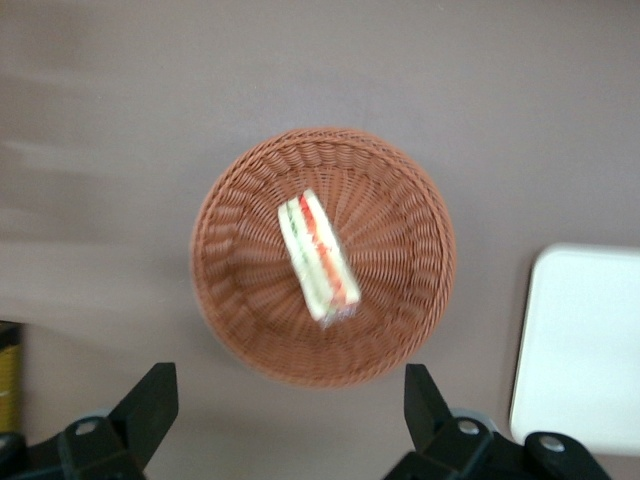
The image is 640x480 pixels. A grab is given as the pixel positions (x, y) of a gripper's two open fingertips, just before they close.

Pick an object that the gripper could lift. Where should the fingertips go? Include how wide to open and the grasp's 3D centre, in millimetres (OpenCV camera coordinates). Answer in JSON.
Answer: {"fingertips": [[293, 288], [356, 262]], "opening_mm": 68, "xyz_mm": [2, 30, 390]}

